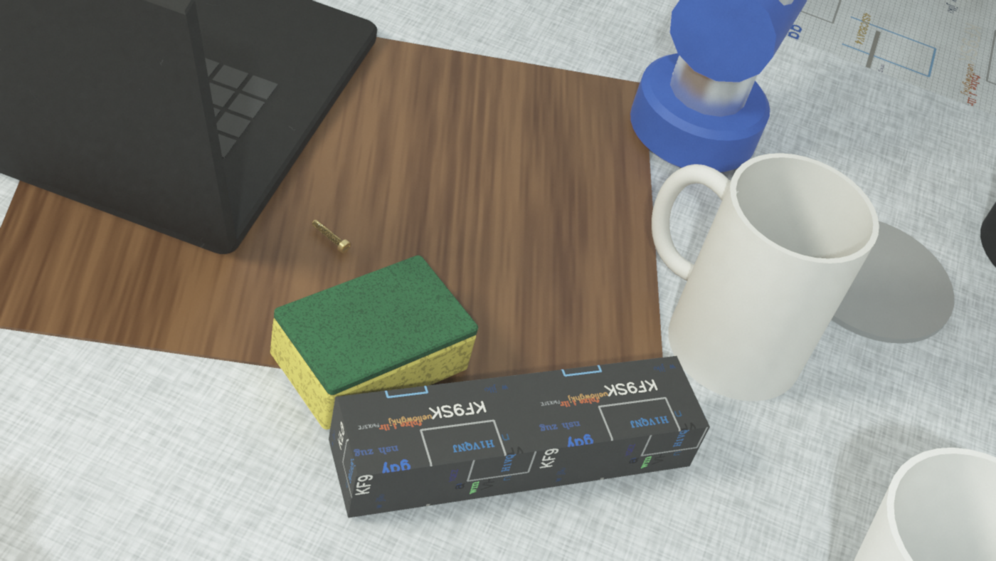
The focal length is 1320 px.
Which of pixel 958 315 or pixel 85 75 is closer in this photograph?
pixel 85 75

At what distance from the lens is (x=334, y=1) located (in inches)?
34.68

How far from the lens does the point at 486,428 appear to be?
2.037 feet

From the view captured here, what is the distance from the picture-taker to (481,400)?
63.1cm

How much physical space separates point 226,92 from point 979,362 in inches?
18.35

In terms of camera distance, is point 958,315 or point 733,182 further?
point 958,315

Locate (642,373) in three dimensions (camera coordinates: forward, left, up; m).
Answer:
(0.662, -0.072, -0.046)

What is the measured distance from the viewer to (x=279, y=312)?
0.646m

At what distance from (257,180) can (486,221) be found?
0.434ft

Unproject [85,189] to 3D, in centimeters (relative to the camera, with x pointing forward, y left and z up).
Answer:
(69.9, 21.8, 4.8)

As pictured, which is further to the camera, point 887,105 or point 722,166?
point 887,105

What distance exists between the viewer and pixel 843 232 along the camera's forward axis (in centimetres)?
69.1

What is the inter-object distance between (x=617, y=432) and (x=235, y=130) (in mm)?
289

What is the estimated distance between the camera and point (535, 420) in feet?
2.064

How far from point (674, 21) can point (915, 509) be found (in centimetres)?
31.9

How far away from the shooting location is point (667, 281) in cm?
76.3

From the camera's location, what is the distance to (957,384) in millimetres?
751

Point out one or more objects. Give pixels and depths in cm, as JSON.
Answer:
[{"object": "box", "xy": [513, 434], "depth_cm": 62.1}, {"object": "mug", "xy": [759, 284], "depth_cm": 65.2}]
